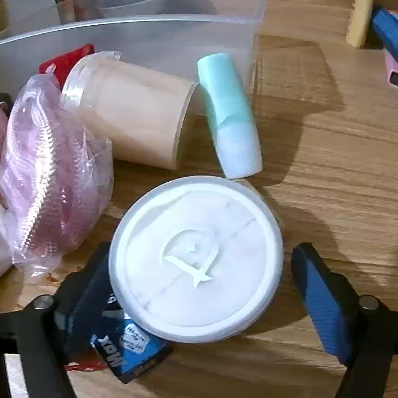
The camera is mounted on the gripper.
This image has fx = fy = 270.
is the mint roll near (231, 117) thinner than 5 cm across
yes
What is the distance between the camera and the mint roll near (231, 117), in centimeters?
About 14.2 cm.
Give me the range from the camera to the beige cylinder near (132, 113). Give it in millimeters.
Close to 132 mm.
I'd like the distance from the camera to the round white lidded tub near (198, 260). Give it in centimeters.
Looks like 9.0 cm.
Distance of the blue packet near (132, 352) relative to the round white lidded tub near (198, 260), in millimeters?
Around 51 mm.
